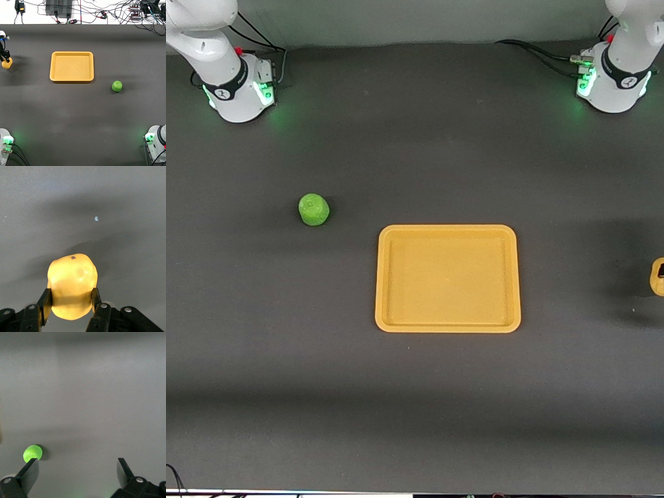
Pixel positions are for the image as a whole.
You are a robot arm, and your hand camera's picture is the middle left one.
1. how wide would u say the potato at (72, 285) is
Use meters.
0.057 meters
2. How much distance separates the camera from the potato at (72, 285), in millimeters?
142 millimeters
